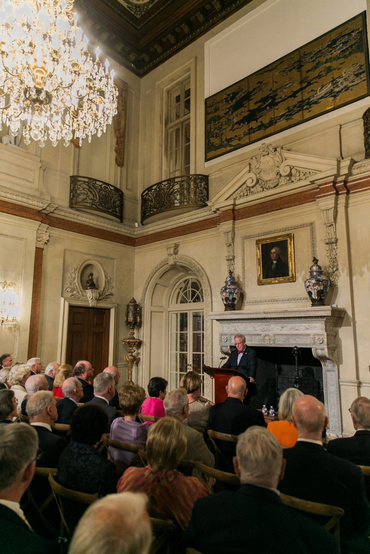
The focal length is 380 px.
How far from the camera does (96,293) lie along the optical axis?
836 cm

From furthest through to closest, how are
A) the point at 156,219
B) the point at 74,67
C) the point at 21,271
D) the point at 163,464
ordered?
the point at 156,219, the point at 21,271, the point at 74,67, the point at 163,464

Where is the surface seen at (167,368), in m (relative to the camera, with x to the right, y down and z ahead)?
(-0.43, 2.22, 9.16)

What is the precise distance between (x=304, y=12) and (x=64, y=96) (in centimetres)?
496

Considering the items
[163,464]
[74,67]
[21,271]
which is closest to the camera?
[163,464]

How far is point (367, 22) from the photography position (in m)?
6.03

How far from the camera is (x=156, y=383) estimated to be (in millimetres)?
3564

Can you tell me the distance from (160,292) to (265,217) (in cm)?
358

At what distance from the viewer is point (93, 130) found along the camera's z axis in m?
5.38

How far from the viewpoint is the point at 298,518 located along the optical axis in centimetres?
133

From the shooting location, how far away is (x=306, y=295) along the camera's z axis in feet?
19.9

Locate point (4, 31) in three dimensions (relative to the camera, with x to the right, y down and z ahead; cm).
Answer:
(-220, -300, 458)

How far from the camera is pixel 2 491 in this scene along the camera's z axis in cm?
143

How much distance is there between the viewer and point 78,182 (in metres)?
8.36

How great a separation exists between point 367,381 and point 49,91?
19.1 feet

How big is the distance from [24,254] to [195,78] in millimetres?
5694

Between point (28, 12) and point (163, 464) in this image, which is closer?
point (163, 464)

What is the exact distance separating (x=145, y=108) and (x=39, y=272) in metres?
5.54

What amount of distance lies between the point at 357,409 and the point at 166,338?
23.3 feet

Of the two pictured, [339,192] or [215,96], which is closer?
[339,192]

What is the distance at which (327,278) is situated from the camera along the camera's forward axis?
5.77 meters

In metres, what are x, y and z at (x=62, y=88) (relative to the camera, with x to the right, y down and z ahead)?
(-1.61, -2.48, 4.93)

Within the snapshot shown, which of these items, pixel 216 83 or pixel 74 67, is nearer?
pixel 74 67
